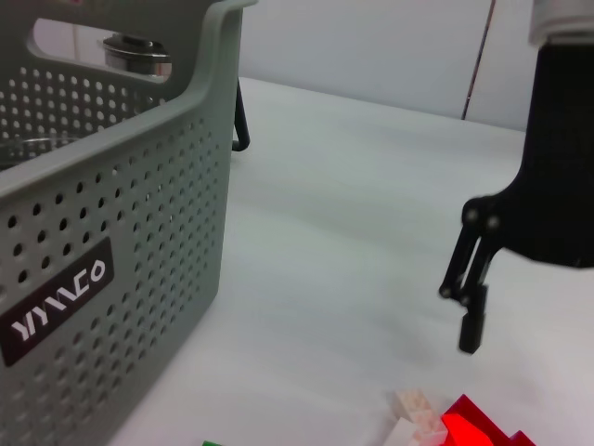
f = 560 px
> Does point 71,305 lie beyond 32 cm of the camera?
no
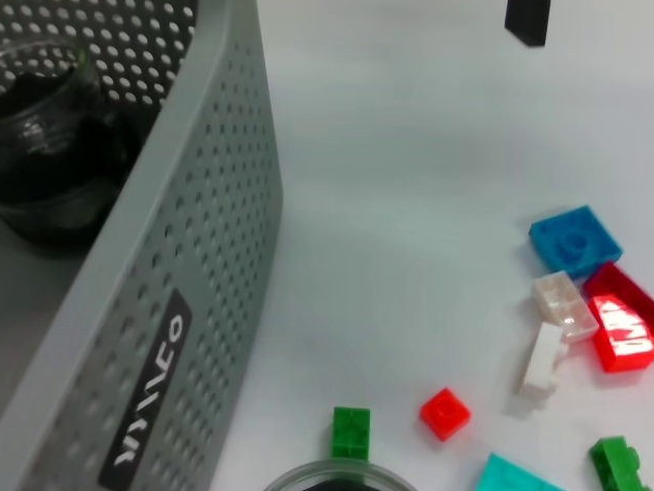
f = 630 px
> Does the green block located at 351,431 lie beyond 60 cm of the camera?
no
